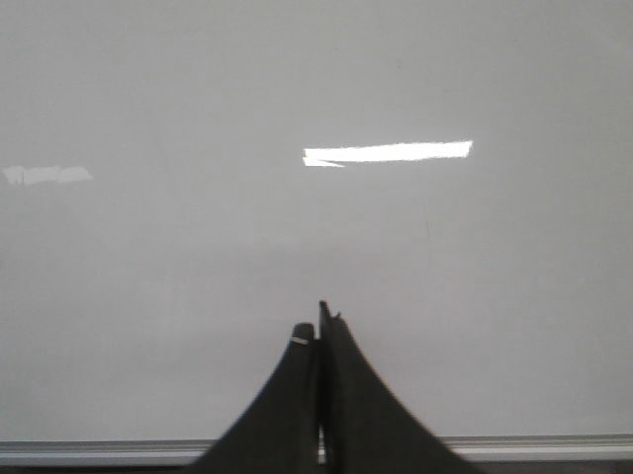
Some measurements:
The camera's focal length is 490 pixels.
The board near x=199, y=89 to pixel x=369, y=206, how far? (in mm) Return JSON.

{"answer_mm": 146}

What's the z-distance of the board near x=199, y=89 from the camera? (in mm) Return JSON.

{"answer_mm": 347}

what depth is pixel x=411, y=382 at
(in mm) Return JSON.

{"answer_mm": 341}

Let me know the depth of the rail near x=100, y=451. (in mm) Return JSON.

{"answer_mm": 372}

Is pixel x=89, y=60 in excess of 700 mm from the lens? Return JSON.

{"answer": false}

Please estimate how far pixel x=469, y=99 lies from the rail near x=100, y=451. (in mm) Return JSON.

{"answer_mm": 373}

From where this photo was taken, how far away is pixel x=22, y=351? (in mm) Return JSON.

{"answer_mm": 370}

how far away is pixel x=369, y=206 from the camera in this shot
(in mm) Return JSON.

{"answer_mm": 338}

